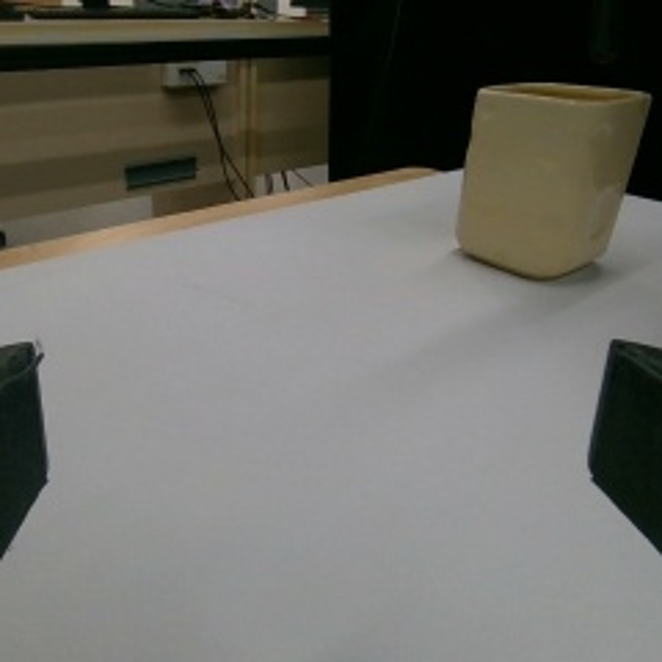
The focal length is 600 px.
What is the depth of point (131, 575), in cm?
18.3
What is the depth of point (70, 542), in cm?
19.4
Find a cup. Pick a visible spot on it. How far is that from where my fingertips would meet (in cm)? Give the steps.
Where the fingertips would meet: pixel (302, 370), depth ≈ 11.4 cm
Cup: pixel (550, 175), depth ≈ 34.9 cm
Forward = object depth − fingertip depth = 34.9 − 11.4 = 23.5 cm
Right of the fingertips ≈ 16.5 cm
Down from the fingertips ≈ -9.9 cm
Straight-line distance = √(forward² + right² + down²) = √(23.5² + 16.5² + (-9.9)²) = 30.4 cm
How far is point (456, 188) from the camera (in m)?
0.57
